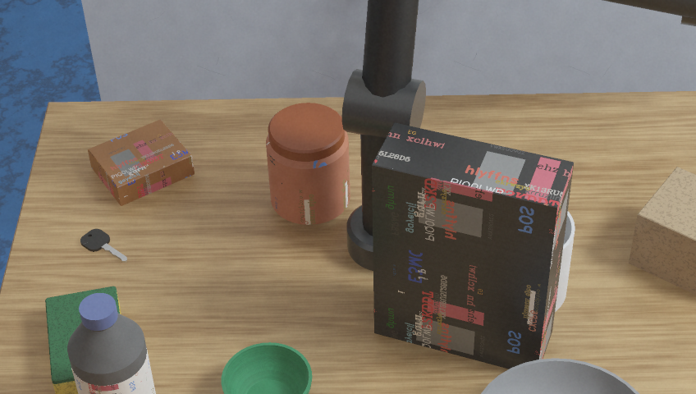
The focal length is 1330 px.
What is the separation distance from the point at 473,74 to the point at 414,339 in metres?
0.681

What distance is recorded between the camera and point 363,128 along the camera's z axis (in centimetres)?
120.2

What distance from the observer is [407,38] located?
3.825 feet

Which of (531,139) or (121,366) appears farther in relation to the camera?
(531,139)

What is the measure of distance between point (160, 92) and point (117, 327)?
0.815 metres

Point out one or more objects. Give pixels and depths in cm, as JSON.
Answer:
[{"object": "jar", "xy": [308, 163], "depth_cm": 130.7}, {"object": "box", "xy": [141, 162], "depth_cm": 140.3}]

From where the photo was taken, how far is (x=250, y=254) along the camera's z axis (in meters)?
1.340

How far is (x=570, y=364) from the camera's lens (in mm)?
1176

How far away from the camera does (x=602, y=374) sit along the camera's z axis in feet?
3.834

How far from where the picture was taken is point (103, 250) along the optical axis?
1.349m

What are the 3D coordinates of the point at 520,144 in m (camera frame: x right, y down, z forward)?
(0.189, -0.057, 1.451)

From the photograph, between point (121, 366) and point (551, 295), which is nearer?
point (121, 366)

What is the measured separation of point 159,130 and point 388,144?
15.49 inches

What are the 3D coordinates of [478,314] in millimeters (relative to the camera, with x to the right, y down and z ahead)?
(117, 106, 1189)

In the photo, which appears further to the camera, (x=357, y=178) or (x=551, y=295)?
(x=357, y=178)

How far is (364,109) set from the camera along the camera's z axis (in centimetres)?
119.0

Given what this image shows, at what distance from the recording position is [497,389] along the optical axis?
116.5 cm

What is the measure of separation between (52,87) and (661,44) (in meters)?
1.205
